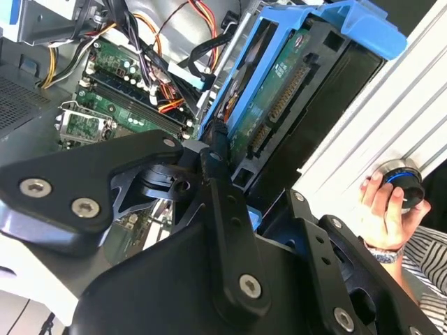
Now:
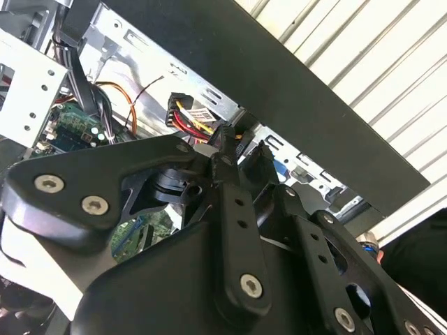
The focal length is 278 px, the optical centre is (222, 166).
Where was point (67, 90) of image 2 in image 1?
[100, 18]
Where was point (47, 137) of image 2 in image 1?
[87, 73]
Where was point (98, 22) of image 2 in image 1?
out of view
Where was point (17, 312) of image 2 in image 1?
hidden
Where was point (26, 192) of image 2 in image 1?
on the gripper
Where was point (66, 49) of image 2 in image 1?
out of view
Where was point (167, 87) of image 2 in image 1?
[186, 16]
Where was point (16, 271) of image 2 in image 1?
on the gripper
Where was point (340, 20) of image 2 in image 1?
out of view
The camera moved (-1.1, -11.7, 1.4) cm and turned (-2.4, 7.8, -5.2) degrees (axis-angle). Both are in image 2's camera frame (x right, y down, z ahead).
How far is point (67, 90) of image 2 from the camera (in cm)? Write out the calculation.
Same point in image 1: (100, 18)
Lens distortion: small
With the camera's turn undone = (100, 18) rotated by (2.4, -7.8, 5.2) degrees = (64, -22)
Shift in y = -22 - 90 = -112 px
Pixels from centre = -22 - 166 = -188 px
Depth = (focal length * move down - pixels from centre * move ahead) / shift = (278 * (-11.7) - (-188) * 1.4) / (-112) = (-3252.6 - (-263.2)) / (-112) = -2989.4 / (-112) = 26.7 cm
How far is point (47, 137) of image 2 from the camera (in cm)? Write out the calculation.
Same point in image 1: (87, 73)
Lens distortion: small
With the camera's turn undone = (87, 73) rotated by (2.4, -7.8, 5.2) degrees = (45, 37)
Shift in y = 37 - 137 = -100 px
Pixels from centre = 37 - 166 = -129 px
Depth = (focal length * move down - pixels from centre * move ahead) / shift = (278 * (-11.7) - (-129) * 1.4) / (-100) = (-3252.6 - (-180.6)) / (-100) = -3072 / (-100) = 30.7 cm
